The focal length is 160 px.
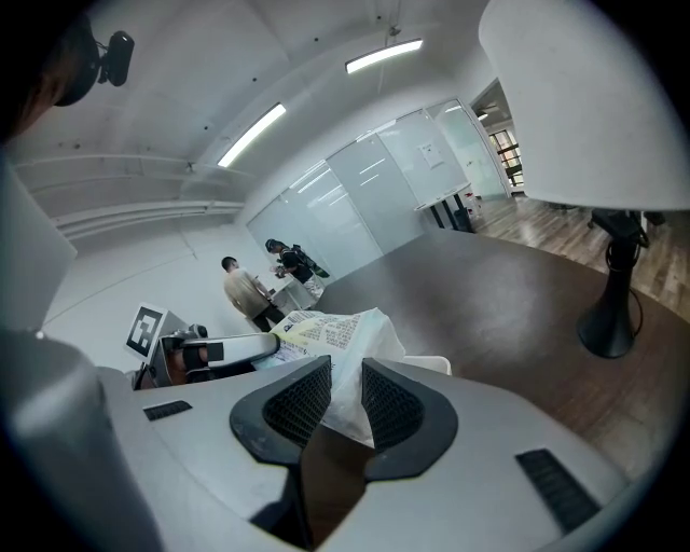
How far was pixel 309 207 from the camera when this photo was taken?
2864mm

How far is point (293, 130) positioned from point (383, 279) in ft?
11.228

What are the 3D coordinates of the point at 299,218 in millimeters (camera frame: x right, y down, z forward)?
(-918, -1138, 2951)

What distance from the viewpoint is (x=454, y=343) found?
231 millimetres

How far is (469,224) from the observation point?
6.846ft

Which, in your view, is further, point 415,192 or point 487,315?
point 415,192

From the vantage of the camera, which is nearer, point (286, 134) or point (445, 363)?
point (445, 363)

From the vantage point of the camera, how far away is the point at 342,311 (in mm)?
589

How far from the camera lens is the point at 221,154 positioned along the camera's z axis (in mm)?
2014

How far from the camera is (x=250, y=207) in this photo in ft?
9.609

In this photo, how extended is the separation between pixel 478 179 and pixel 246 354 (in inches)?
157.55

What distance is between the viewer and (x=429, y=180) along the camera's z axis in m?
2.484

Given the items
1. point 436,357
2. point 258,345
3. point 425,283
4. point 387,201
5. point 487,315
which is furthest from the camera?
point 387,201

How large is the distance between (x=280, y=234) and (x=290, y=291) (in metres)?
1.255

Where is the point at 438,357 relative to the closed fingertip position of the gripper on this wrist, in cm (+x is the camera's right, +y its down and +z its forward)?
(11.7, 4.3, 6.4)

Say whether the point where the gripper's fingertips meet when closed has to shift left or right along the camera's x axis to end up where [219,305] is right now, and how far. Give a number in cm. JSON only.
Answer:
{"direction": "left", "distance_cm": 193.5}

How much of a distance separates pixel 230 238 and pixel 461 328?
3.705 m

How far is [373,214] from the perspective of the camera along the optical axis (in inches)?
110.47

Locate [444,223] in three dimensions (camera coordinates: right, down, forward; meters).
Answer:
(1.755, -0.969, 2.591)

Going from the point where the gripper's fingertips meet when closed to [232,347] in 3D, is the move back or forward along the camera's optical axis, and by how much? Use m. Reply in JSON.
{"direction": "forward", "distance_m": 0.026}

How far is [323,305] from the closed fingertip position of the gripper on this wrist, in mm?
660

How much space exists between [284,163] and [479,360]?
11.787 ft

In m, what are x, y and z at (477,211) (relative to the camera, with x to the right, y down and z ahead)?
(2.326, -1.178, 2.338)

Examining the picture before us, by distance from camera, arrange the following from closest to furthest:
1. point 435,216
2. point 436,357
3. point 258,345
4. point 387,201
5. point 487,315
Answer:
1. point 258,345
2. point 436,357
3. point 487,315
4. point 435,216
5. point 387,201

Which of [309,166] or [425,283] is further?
[309,166]

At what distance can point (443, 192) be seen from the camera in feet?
8.261

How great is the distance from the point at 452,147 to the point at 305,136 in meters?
2.733
